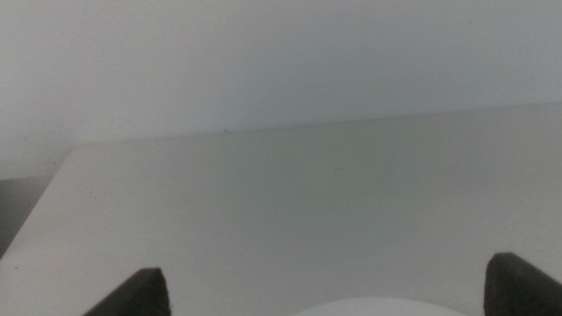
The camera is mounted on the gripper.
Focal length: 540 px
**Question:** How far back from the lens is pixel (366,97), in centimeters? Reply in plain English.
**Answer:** The camera sees pixel (366,97) at a depth of 65.7 centimeters.

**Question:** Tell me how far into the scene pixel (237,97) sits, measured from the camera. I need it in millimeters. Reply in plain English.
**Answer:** The estimated depth of pixel (237,97) from the camera is 646 millimeters.

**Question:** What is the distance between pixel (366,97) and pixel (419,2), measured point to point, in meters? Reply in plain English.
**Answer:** The estimated distance from pixel (419,2) to pixel (366,97) is 0.126 meters.

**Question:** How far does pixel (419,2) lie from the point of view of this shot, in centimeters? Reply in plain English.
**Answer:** The range from the camera to pixel (419,2) is 61.1 centimeters.

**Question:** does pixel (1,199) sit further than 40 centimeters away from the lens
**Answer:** Yes

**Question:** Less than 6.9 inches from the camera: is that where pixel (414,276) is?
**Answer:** No

